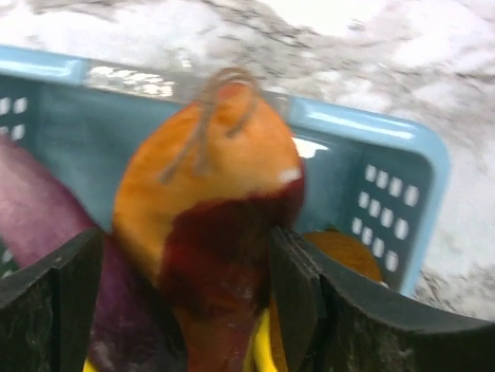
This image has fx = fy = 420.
**Question:** Does the light-blue basket at (81, 113) lie on the left-hand or right-hand side of the gripper?
**Answer:** Left for the light-blue basket at (81, 113).

**Question:** Sideways distance, fingertips to the purple-white vegetable at (135, 345)? No need to be exact.
**Answer:** Something like 22 millimetres left.

**Question:** Determine if the end effector, advanced 200 millimetres along its pointing direction, would still be short of the light-blue basket at (81, 113). Return a boolean.
**Answer:** false

